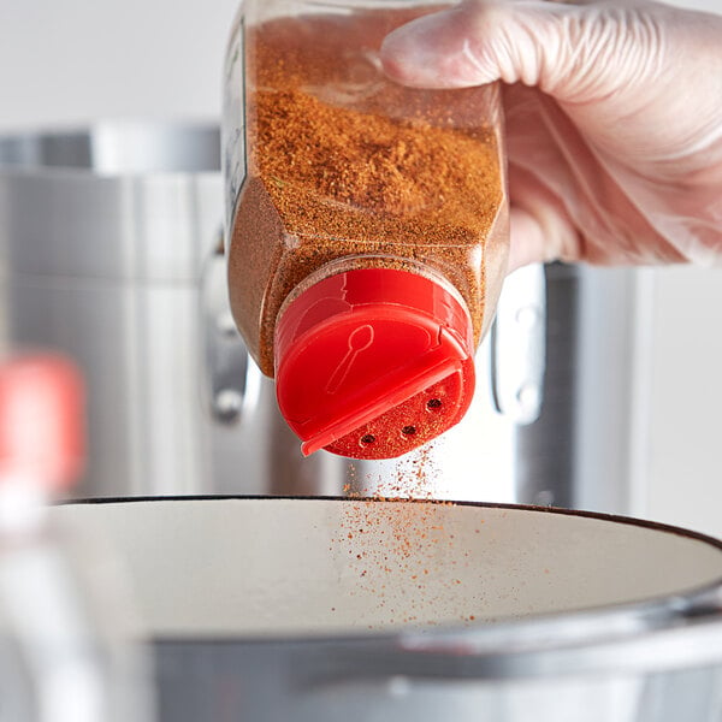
The red lid at 374,362 is approximately 5.3cm in width.
Seen from the camera, the red lid at 374,362 lies at a depth of 45.4cm.
